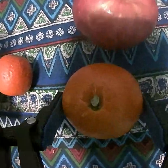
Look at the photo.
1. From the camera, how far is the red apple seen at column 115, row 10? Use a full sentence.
From where the picture was taken, the red apple seen at column 115, row 10 is about 8cm away.
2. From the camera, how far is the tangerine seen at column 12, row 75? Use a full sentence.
From where the picture was taken, the tangerine seen at column 12, row 75 is about 12cm away.
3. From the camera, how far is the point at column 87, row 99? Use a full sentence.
From where the picture was taken, the point at column 87, row 99 is about 9cm away.
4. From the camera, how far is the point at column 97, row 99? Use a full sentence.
From where the picture was taken, the point at column 97, row 99 is about 8cm away.
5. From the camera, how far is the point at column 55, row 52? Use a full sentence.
From where the picture was taken, the point at column 55, row 52 is about 15cm away.
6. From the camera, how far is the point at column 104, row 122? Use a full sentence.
From where the picture was taken, the point at column 104, row 122 is about 8cm away.
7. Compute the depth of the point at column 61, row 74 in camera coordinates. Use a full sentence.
Looking through the camera, the point at column 61, row 74 is about 15cm away.
